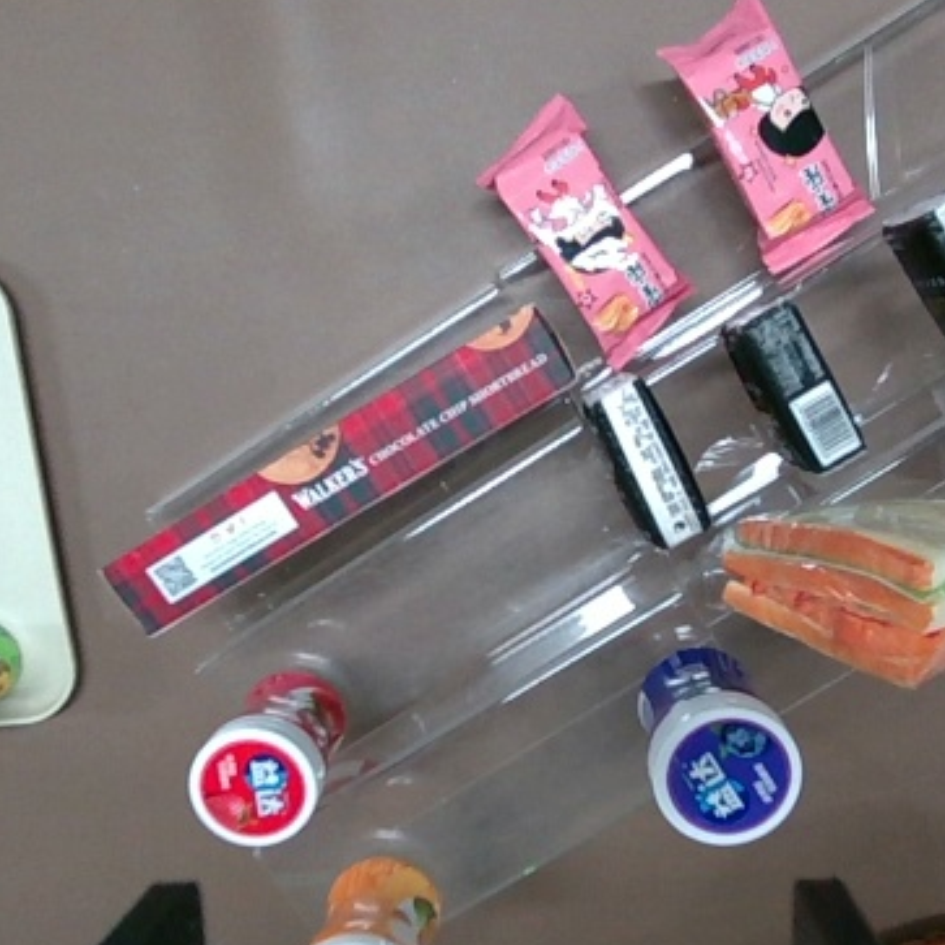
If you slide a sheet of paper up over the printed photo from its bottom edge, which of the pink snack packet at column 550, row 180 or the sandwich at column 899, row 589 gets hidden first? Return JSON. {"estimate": "the sandwich"}
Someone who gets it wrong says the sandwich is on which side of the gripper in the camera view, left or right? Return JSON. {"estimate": "left"}
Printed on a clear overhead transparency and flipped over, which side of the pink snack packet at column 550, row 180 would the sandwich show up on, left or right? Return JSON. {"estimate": "left"}
